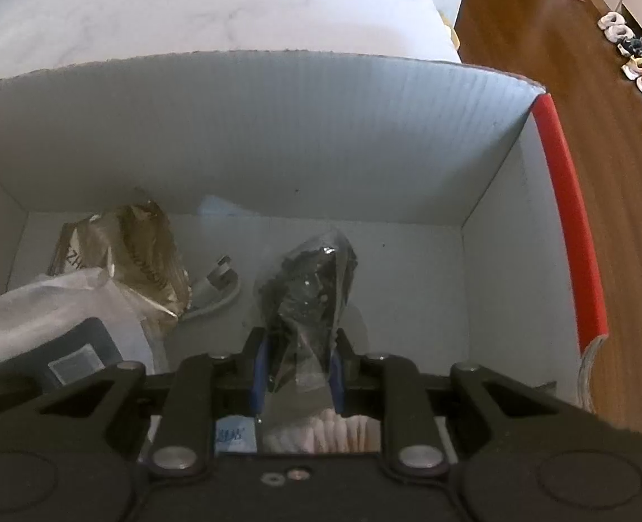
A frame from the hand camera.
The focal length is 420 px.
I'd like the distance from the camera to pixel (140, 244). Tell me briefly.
16.1 centimetres.
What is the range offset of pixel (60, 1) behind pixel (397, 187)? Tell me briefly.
10.9 centimetres.
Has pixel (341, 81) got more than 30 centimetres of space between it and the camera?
no
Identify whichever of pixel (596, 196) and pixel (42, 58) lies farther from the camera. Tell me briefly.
That would be pixel (596, 196).
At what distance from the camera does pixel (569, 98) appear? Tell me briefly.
Roughly 127.5 centimetres.
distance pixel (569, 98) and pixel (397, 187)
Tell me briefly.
152.9 centimetres
